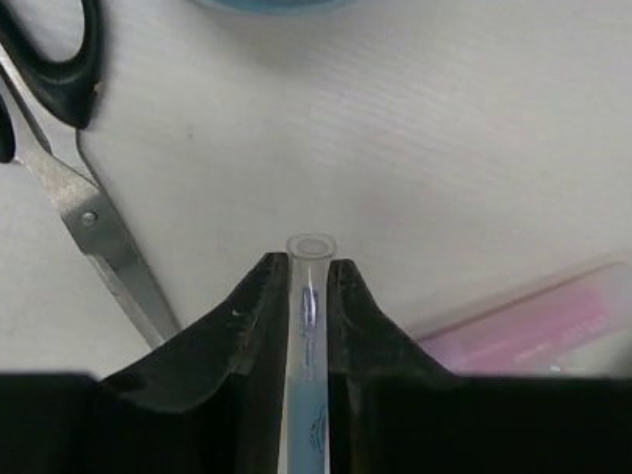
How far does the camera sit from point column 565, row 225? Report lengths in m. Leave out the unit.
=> 0.213
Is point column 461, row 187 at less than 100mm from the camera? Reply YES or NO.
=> NO
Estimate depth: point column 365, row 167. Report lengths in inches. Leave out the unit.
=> 7.6
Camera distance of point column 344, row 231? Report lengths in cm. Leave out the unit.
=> 19.9
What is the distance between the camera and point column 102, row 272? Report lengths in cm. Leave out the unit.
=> 18.7
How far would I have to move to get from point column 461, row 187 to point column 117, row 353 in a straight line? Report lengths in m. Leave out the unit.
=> 0.124
